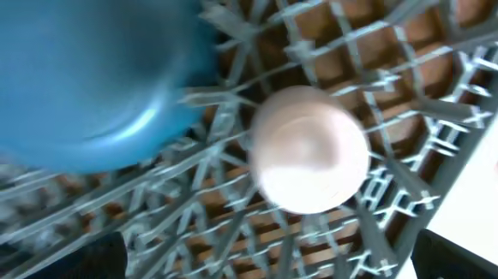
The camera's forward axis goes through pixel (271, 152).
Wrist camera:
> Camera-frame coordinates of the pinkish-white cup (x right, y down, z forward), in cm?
1.8, -0.1, 13.0
